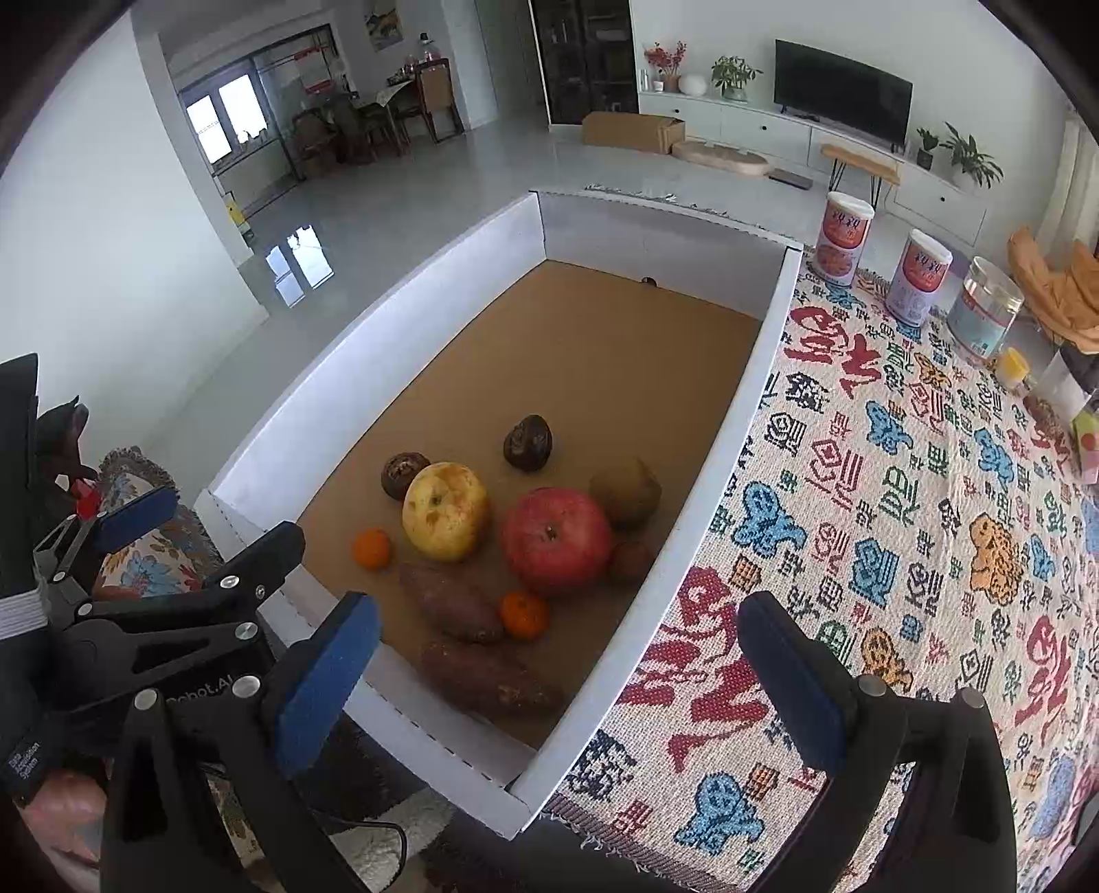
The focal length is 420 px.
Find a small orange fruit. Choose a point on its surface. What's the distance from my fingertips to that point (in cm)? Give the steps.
Where the fingertips would meet: pixel (559, 589), depth ≈ 12.9 cm
Small orange fruit: pixel (524, 615), depth ≈ 25.0 cm
Ahead = object depth − fingertip depth = 25.0 − 12.9 = 12.1 cm
Right of the fingertips ≈ -2.0 cm
Down from the fingertips ≈ 5.1 cm
Total distance = √(ahead² + right² + down²) = √(12.1² + (-2.0)² + 5.1²) = 13.3 cm
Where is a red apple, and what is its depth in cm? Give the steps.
Position in the image: (555, 538)
Edge pixels: (506, 555), (608, 521)
Size in pixels = √((608 − 506)² + (555 − 521)²) = 108 px
Physical size ≈ 6.3 cm
Depth = focal length × physical size / size in pixels = 420 × 6.3 / 108 = 24.5 cm
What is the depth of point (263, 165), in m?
2.97
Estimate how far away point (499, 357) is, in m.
0.40
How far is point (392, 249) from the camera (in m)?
1.76
